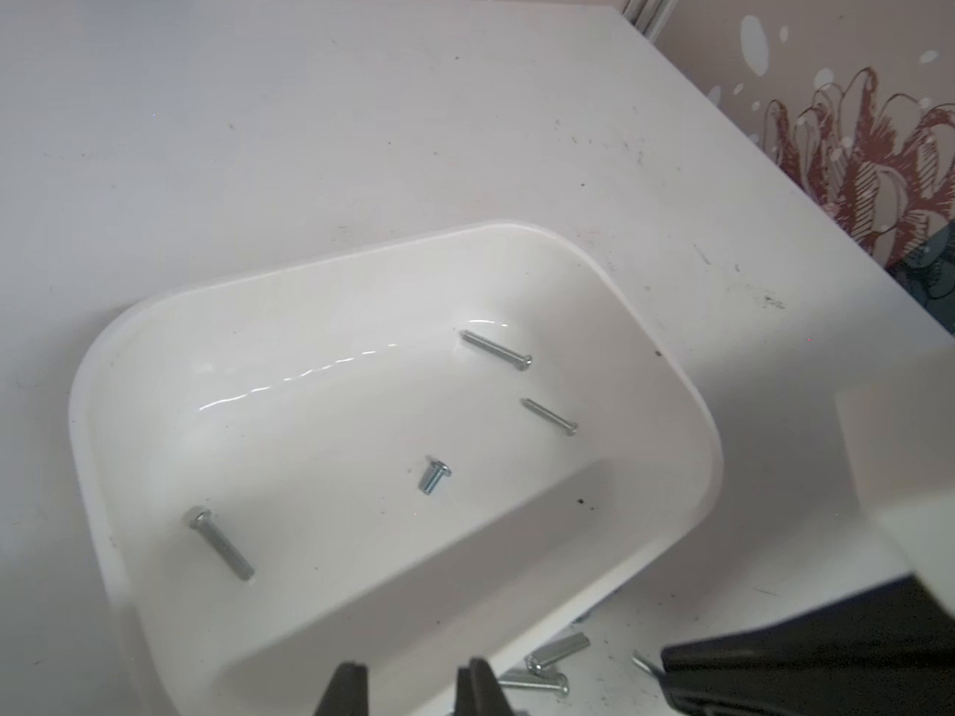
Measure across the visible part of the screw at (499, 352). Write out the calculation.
Physical size ≈ 4.4 cm
Edge pixels: (462, 337), (529, 365)
Size in the image = √((529 - 462)² + (365 - 337)²) = 73 px
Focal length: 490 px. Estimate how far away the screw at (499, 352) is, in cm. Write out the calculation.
Distance = focal length · physical size / size in the image = 490 · 4.4 / 73 = 29.5 cm
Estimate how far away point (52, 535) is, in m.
0.20
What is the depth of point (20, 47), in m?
0.33
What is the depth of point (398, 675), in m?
0.20
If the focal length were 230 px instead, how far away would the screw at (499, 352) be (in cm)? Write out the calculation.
Distance = focal length · physical size / size in the image = 230 · 4.4 / 73 = 13.9 cm
